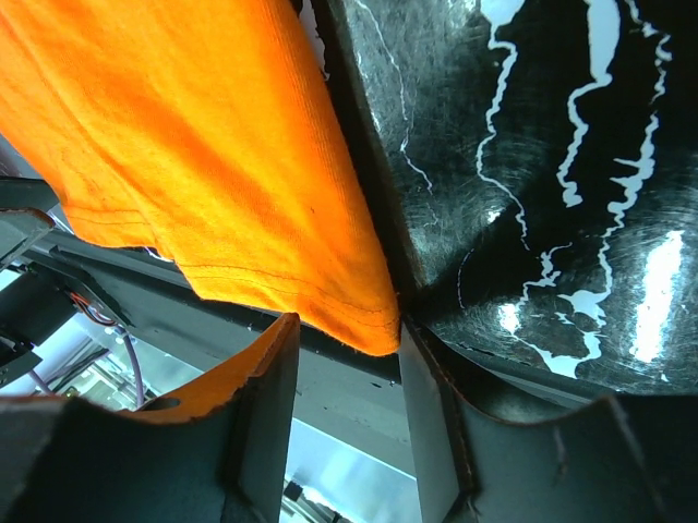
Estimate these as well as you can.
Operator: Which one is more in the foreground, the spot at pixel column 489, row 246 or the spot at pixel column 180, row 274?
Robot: The spot at pixel column 489, row 246.
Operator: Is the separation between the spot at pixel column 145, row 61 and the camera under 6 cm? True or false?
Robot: False.
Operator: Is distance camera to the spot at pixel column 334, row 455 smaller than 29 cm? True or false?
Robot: False.
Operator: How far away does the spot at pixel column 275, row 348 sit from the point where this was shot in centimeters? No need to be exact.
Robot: Roughly 11 cm.
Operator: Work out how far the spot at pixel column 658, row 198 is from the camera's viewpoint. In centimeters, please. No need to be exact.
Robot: Roughly 8 cm.
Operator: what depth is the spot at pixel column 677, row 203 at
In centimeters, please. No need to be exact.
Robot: Roughly 7 cm.
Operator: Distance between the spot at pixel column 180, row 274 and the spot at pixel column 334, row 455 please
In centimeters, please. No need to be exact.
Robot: Roughly 22 cm.
